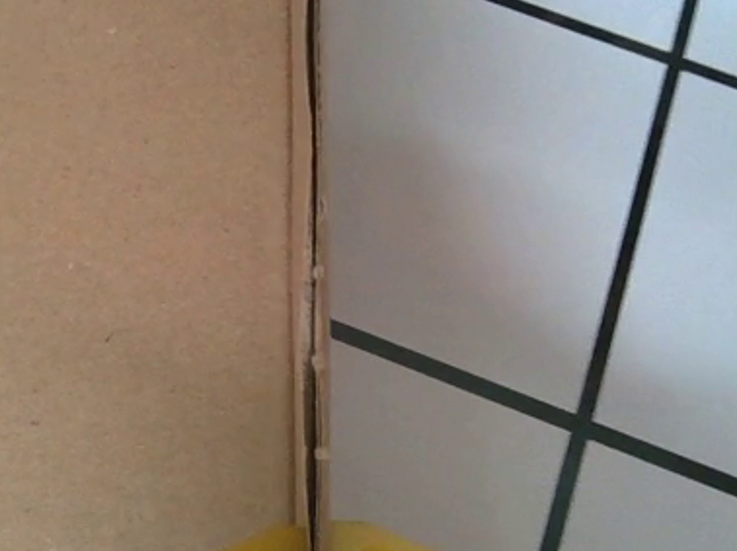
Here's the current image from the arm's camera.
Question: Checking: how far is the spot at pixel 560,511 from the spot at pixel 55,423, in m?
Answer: 0.099m.

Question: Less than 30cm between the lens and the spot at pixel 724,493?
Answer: Yes.

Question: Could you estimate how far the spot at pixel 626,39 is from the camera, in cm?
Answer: 20.4cm.

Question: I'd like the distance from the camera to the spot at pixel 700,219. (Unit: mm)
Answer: 187mm.

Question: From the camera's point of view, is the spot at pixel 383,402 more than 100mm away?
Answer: Yes.

